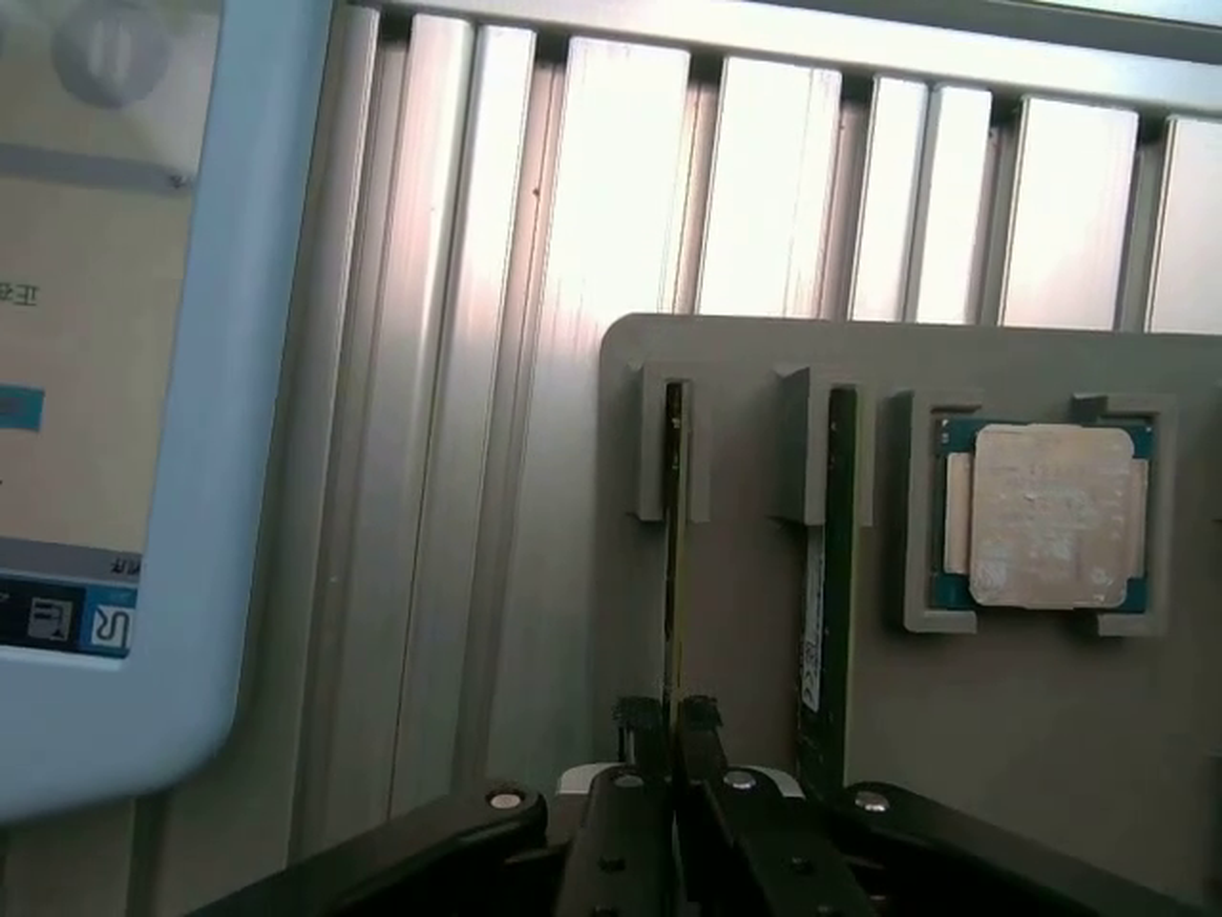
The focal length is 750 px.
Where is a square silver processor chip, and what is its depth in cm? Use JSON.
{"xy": [1058, 516], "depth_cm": 17.6}
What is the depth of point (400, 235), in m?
0.192
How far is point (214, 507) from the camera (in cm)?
15.2
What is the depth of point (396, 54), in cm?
19.3
